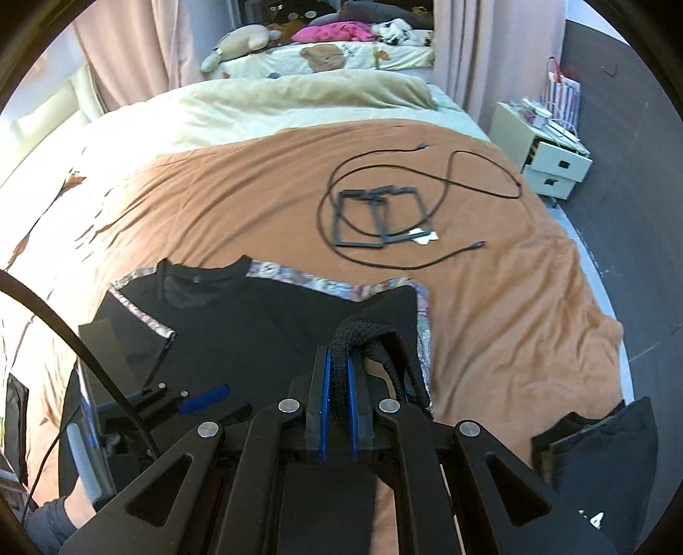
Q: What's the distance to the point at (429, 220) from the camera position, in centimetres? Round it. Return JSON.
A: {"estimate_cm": 45}
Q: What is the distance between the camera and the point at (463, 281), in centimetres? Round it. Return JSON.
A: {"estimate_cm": 39}
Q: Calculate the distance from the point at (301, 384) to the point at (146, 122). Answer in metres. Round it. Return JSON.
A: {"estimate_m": 1.13}
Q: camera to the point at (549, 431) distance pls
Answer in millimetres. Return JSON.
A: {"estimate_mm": 248}
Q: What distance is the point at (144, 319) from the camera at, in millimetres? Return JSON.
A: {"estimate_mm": 396}
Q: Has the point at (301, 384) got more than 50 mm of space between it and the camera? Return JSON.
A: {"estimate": true}
